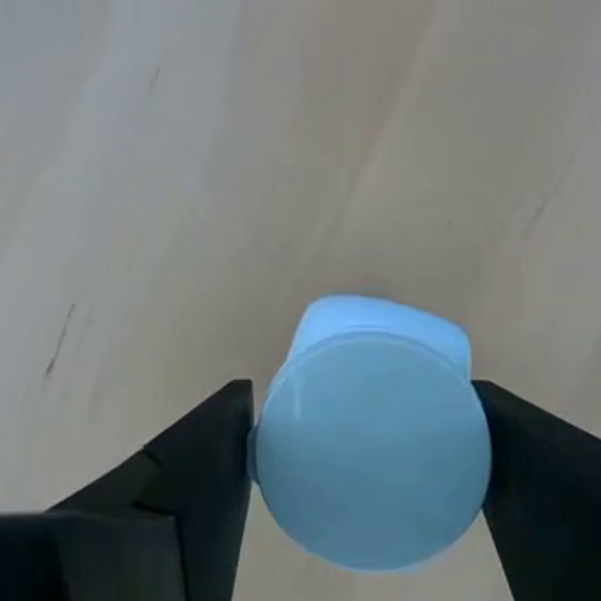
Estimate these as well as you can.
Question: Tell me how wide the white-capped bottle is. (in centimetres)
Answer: 3.9 cm.

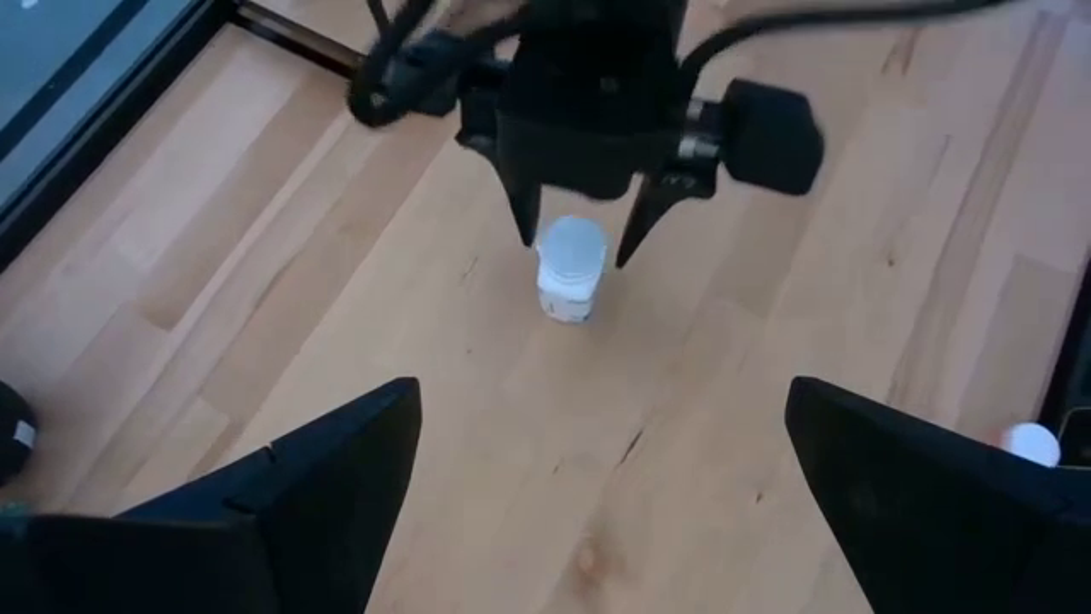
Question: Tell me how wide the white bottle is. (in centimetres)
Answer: 4.0 cm.

